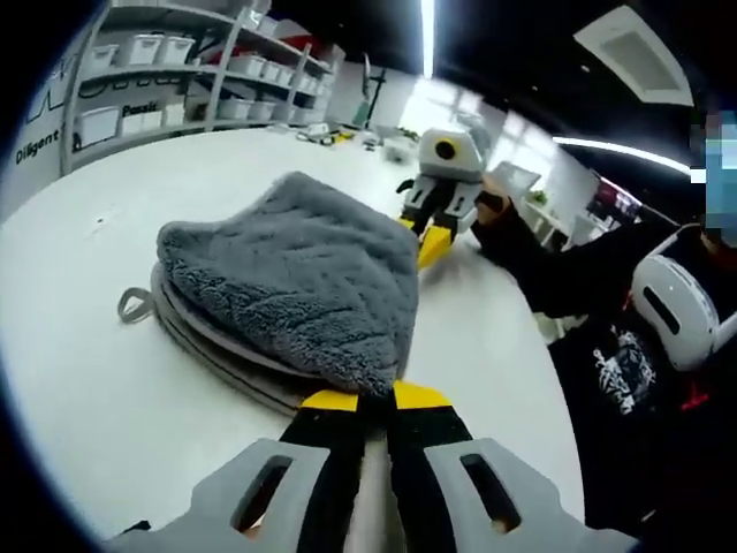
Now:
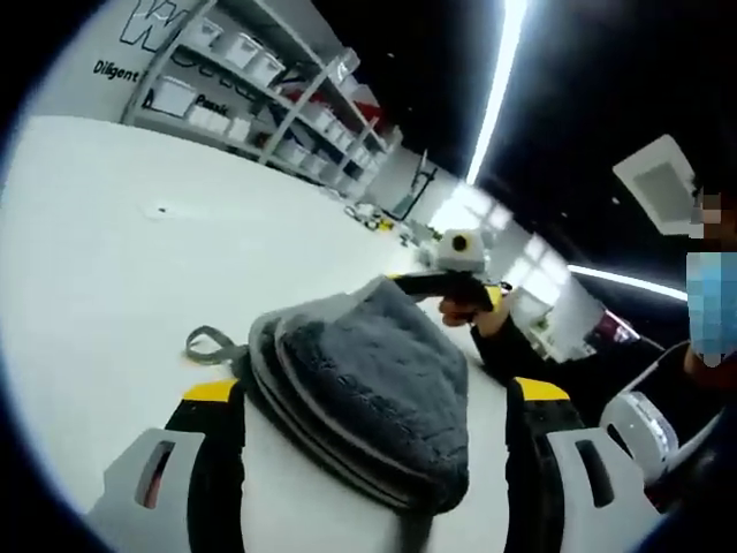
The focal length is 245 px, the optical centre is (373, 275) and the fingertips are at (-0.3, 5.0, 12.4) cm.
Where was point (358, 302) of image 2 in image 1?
[259, 205]
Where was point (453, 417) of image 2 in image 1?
[364, 297]
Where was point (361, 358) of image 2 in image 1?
[235, 255]
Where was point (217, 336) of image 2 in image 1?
[138, 293]
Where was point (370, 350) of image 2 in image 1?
[254, 245]
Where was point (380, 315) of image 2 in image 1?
[286, 210]
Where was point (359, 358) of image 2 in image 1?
[234, 255]
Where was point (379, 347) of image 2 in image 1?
[268, 239]
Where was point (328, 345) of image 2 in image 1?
[195, 251]
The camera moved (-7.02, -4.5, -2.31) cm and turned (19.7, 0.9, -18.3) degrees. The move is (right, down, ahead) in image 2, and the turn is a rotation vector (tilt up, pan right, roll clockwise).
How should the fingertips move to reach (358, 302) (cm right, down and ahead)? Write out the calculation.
Same point in image 1: (259, 205)
Lens distortion: too large to triangulate
Estimated depth ~ 21.3 cm
Right of the camera = (x - centre x) * depth / focal length = (358 - 373) * 21.3 / 245 = -1.3 cm
Down from the camera = (y - centre y) * depth / focal length = (302 - 275) * 21.3 / 245 = 2.3 cm
From the fingertips = (right, down, depth) - fingertips = (-1.3, 2.3, 21.3) - (-0.3, 5.0, 12.4) = (-1.0, -2.7, 8.9) cm
Between the fingers? no
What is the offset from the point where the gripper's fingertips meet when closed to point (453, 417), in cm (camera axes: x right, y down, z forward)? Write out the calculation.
Same point in image 1: (364, 297)
Lens distortion: too large to triangulate
Estimated depth ~ 13.8 cm
Right of the camera ~ 5.3 cm
Down from the camera ~ 9.5 cm
From the fingertips = (right, down, depth) - fingertips = (5.3, 9.5, 13.8) - (-0.3, 5.0, 12.4) = (5.6, 4.5, 1.4) cm
Between the fingers? no
